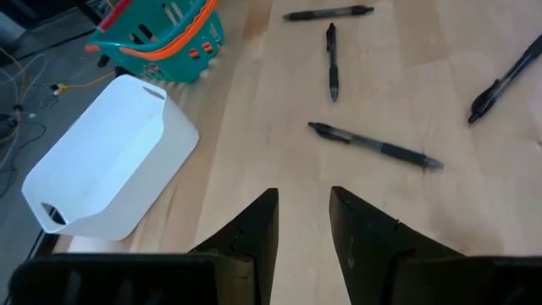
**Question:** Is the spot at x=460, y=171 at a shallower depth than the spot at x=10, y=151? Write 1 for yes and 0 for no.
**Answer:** 1

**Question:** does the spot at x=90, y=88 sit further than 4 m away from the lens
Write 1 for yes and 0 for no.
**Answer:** 0

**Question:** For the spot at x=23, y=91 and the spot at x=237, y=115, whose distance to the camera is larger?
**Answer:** The spot at x=23, y=91.

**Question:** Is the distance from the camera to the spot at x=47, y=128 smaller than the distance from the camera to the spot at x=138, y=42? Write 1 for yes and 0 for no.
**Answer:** 0

